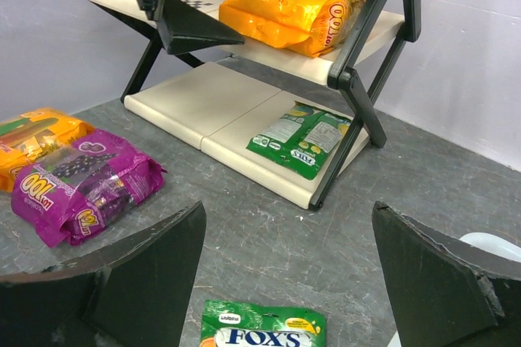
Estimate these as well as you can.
How far does the camera sit from the green bag seen at (240, 324)?
1: 33 centimetres 2: 20 centimetres 3: 57 centimetres 4: 96 centimetres
1: 33 centimetres
I need the distance from the fingertips to the purple grape bag seen at (92, 179).
1: 24 centimetres 2: 37 centimetres
2: 37 centimetres
On which side, left or right, of the fingers is the green bag seen at (240, 324)?
1: left 2: right
1: left
